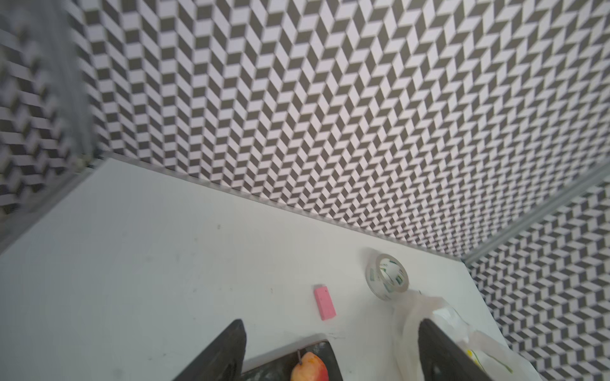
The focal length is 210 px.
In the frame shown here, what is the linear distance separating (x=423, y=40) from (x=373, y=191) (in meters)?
0.325

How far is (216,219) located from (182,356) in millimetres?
240

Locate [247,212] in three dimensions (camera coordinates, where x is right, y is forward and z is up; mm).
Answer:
(-191, 517, -15)

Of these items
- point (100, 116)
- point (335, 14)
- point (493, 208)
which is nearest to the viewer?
point (335, 14)

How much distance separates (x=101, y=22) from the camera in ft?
1.058

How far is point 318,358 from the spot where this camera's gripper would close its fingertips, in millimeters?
307

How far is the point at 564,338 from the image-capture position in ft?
1.931

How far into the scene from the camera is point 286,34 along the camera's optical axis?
351 mm

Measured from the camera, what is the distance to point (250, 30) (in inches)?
13.49

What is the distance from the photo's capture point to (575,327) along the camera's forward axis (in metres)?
0.575

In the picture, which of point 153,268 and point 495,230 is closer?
point 153,268

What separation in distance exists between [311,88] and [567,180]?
784 millimetres

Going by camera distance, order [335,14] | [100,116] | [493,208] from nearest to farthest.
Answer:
[335,14], [100,116], [493,208]

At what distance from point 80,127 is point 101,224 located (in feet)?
0.580

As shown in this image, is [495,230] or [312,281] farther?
[495,230]

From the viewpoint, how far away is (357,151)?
0.508 m

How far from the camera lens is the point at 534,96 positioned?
1.484ft

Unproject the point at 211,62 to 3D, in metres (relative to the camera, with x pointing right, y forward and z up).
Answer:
(-0.198, 0.366, 0.234)

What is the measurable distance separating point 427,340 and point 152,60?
0.513m

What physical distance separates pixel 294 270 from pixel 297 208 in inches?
7.18

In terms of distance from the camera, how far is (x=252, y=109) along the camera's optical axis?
422 mm

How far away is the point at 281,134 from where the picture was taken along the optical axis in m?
0.463

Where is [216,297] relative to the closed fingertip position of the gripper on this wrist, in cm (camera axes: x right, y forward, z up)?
(-19.4, 28.0, -9.9)

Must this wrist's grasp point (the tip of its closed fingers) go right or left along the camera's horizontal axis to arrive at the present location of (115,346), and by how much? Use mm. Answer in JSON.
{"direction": "left", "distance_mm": 283}

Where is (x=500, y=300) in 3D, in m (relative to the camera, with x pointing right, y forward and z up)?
(0.609, 0.745, -0.305)

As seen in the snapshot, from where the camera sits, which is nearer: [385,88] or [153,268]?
[153,268]

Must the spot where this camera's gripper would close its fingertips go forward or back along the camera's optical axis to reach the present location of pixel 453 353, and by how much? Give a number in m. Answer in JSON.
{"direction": "back", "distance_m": 0.023}
